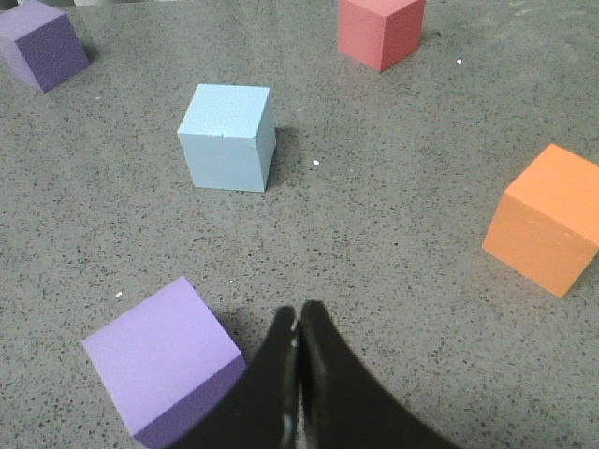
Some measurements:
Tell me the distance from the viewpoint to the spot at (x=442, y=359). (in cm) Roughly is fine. 29
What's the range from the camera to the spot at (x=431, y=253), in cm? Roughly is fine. 33
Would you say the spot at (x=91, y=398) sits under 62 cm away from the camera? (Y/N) Y
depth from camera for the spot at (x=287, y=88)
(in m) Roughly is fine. 0.47
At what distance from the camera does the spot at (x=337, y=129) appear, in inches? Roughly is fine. 17
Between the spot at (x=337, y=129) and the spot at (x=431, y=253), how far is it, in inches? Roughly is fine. 6
